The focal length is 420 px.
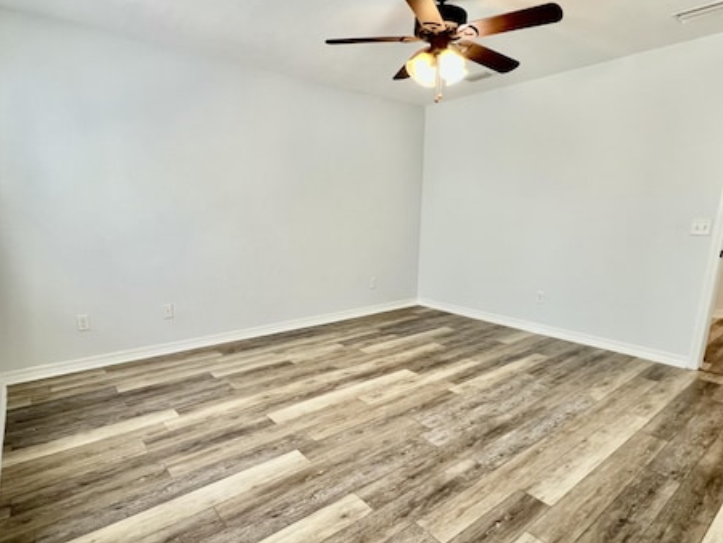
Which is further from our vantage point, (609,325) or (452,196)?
(452,196)

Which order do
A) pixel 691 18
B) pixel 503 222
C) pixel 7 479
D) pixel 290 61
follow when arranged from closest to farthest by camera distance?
pixel 7 479, pixel 691 18, pixel 290 61, pixel 503 222

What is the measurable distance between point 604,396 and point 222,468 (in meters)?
2.44

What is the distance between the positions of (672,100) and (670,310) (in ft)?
5.24

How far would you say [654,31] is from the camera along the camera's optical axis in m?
3.06

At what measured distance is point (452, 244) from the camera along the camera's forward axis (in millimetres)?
4982

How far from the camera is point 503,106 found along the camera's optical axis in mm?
4388

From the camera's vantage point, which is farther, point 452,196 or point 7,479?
point 452,196

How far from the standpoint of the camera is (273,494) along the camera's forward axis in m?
1.77

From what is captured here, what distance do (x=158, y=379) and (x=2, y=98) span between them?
79.7 inches

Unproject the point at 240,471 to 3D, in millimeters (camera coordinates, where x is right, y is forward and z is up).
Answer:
(-576, 1917, -954)

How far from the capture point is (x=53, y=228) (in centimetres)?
295

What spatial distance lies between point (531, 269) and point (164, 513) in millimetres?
3764

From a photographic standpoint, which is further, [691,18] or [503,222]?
[503,222]

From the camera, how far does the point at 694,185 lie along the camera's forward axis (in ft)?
10.7

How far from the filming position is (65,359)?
303 cm

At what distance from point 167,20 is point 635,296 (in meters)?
4.05

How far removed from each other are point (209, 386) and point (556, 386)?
7.95ft

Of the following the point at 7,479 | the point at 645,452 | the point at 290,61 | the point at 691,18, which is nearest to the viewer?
the point at 7,479

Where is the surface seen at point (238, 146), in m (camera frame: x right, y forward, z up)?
(-1.05, 3.74, 1.04)

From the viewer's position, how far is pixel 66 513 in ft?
5.32

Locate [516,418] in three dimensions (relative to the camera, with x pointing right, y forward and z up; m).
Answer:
(0.92, 2.46, -0.88)

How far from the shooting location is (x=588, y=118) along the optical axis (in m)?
3.82
